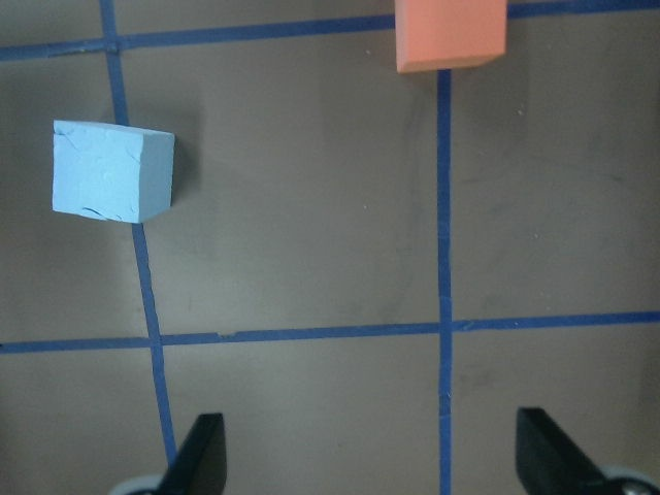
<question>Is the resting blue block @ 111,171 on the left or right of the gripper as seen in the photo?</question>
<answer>left</answer>
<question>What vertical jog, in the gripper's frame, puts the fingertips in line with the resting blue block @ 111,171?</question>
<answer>up: 9.0 cm</answer>
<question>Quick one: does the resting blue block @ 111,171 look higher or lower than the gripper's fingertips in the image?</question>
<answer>higher</answer>
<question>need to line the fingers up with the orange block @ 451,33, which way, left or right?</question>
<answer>right</answer>
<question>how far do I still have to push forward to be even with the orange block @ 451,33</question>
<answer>14.1 cm</answer>
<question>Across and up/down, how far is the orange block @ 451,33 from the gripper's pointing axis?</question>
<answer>right: 5.8 cm, up: 16.9 cm</answer>
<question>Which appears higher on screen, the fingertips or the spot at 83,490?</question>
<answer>the fingertips</answer>
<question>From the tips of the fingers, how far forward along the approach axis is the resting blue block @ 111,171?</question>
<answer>16.3 cm</answer>
